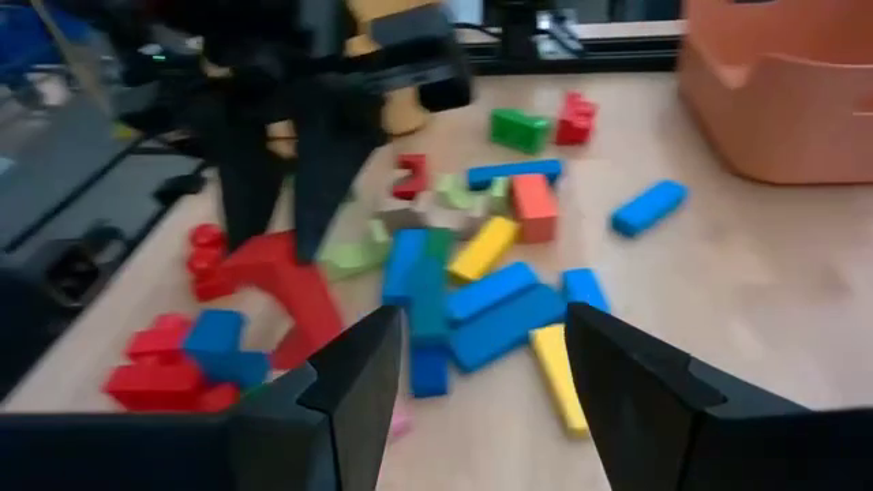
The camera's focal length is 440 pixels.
Prompt: To make 'the red arch block at (262,266) is ___ the camera than the green block at (520,130)' false, which would you put in the blank, closer to or farther from?
(A) closer to
(B) farther from
Response: B

Prompt: Dragging both straight at the camera, does the red arch block at (262,266) reach it after the green block at (520,130)?
(A) no
(B) yes
Response: A

Prompt: Which side of the gripper, from the camera's view, would a correct description put the blue block at (652,205) on, right or left?
(A) left
(B) right
Response: B

Prompt: If the camera were level and pointing due south, would the red arch block at (262,266) be toward the west or east?
(A) east
(B) west
Response: A

Prompt: To tow the blue block at (652,205) over to the red arch block at (262,266), which way should the robot drag it, right or left?
(A) left
(B) right
Response: A

Prompt: With a dark bar growing down from the image's top, would the green block at (520,130) stay uncovered longer than the red arch block at (262,266)?
(A) no
(B) yes
Response: A

